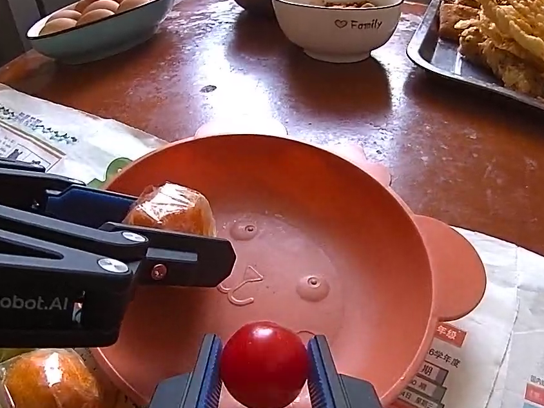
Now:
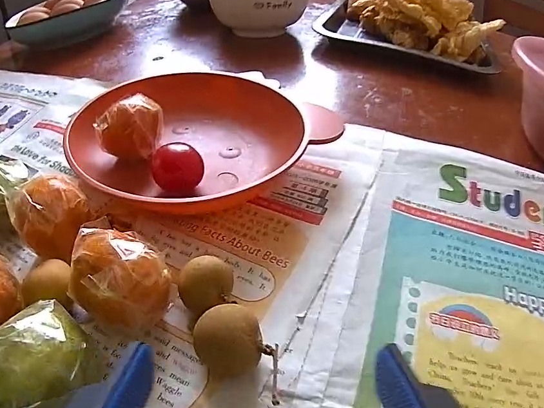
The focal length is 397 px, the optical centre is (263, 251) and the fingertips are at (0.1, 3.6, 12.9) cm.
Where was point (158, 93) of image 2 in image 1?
[211, 164]
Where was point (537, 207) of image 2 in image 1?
out of view
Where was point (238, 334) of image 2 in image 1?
out of view
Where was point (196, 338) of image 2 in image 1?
out of view
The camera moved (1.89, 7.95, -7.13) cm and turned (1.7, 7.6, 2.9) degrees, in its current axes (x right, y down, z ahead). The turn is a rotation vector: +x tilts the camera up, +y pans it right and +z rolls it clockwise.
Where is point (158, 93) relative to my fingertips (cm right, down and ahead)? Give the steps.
Match in image 1: (211, 164)
Lens distortion: too large to triangulate
Depth ≈ 26.4 cm
Right of the camera ≈ -7.7 cm
Down from the camera ≈ -11.5 cm
From the fingertips = (right, down, depth) − fingertips = (-7.7, -11.5, 26.4) − (0.1, 3.6, 12.9) = (-7.8, -15.1, 13.5) cm
Would the fingertips close on that exact spot? no
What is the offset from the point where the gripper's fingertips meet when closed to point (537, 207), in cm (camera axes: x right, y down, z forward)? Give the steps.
Match in image 1: out of view, so can't triangulate
Depth ≈ 19.9 cm
Right of the camera ≈ 16.7 cm
Down from the camera ≈ -2.6 cm
From the fingertips = (right, down, depth) − fingertips = (16.7, -2.6, 19.9) − (0.1, 3.6, 12.9) = (16.6, -6.2, 7.0) cm
Would the fingertips close on that exact spot? no
